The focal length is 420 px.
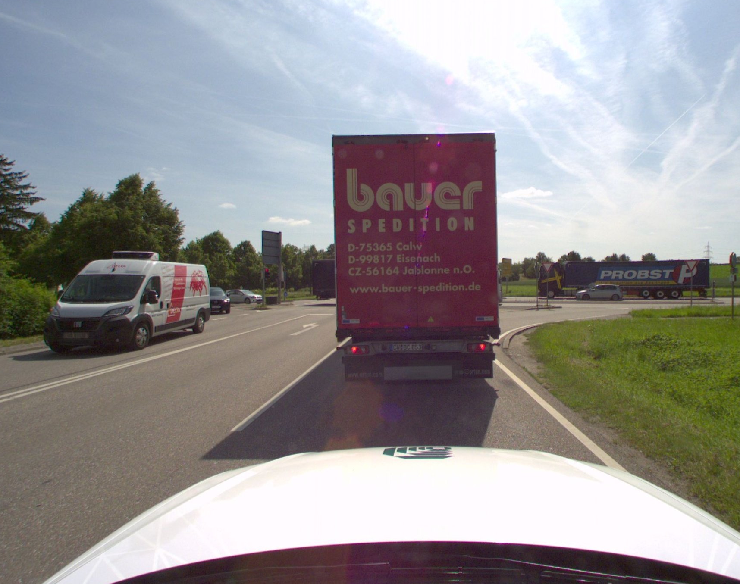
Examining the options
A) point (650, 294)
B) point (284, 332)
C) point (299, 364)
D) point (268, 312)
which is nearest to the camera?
point (299, 364)

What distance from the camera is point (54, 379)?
26.2 feet

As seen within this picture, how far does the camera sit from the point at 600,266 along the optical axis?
42.2 metres

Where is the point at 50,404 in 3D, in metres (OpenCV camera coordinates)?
(-4.30, 1.52, 6.20)

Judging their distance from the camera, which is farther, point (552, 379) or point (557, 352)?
point (557, 352)

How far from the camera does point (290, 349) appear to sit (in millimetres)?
10863

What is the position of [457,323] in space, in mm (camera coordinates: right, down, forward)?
(1406, 495, 6496)

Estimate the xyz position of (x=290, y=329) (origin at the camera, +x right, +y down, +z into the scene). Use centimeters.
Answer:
(-289, 139, 1614)

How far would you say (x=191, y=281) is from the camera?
48.6 feet

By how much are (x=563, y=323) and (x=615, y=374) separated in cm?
993

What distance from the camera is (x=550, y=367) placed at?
7697 millimetres

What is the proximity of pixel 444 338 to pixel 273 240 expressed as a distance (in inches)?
1212

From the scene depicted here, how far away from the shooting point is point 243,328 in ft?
56.6

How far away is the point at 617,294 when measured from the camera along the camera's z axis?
125ft

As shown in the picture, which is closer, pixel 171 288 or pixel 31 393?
pixel 31 393

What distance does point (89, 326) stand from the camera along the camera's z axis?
11183 millimetres

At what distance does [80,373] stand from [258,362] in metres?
3.16

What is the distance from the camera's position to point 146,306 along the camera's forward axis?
1187cm

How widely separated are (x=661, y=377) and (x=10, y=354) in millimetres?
14773

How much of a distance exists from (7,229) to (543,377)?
213ft

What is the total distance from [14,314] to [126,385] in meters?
15.3

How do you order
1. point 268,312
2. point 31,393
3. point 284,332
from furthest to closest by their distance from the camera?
point 268,312
point 284,332
point 31,393
